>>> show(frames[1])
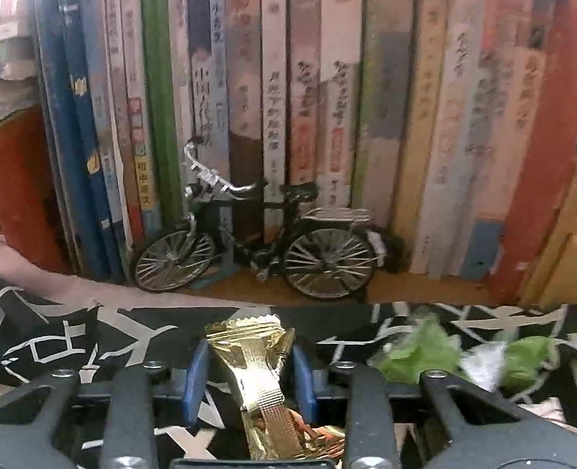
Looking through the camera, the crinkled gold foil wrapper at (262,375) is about 143mm away.
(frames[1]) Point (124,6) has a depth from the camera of 198mm.
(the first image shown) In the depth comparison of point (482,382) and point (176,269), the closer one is point (482,382).
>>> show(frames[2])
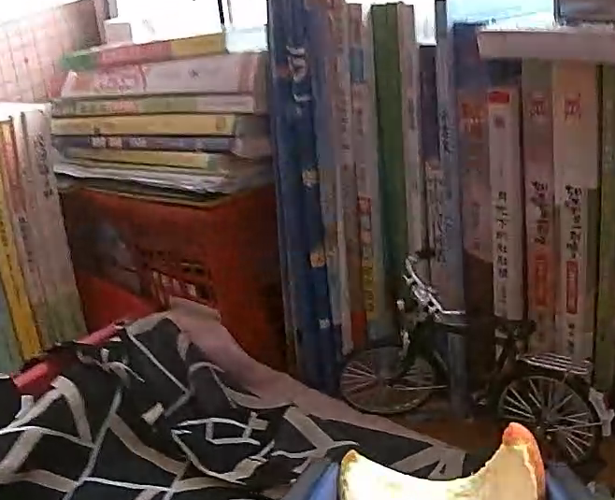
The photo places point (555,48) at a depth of 311mm.
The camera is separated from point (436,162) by 387mm.
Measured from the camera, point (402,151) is 394mm away.
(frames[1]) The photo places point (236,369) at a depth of 144mm.
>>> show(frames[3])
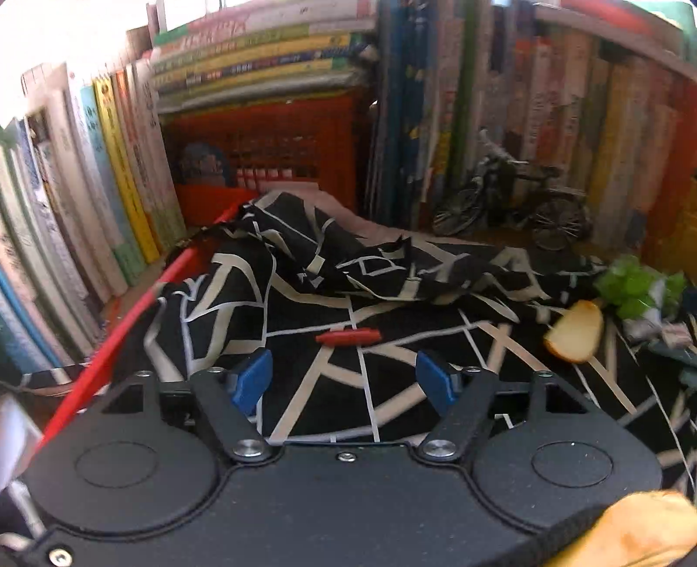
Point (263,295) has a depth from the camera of 241mm.
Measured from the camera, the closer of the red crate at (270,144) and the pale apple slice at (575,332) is the pale apple slice.
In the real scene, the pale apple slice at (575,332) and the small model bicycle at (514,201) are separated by 144mm, point to point.
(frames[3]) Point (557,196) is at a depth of 263mm.
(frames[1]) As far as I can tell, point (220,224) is 281mm from the camera.
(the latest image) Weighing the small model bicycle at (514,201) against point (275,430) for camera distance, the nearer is point (275,430).
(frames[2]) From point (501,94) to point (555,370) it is 150mm.
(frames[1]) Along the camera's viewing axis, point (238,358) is 147mm out.
